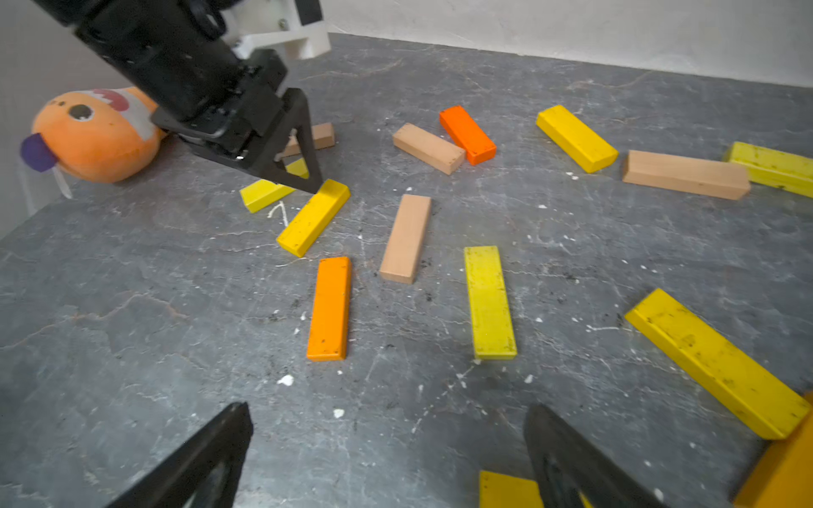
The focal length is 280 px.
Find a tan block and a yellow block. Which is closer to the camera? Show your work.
Tan block: pixel (402, 255), depth ≈ 26.2 cm
Yellow block: pixel (574, 136), depth ≈ 30.6 cm
Comparison: 26.2 < 30.6
Answer: tan block
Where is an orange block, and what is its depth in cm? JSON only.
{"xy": [470, 138], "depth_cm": 33.0}
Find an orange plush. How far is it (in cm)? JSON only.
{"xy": [97, 136], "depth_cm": 34.6}
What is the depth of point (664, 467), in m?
0.176
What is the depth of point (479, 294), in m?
0.233
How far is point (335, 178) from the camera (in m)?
0.349
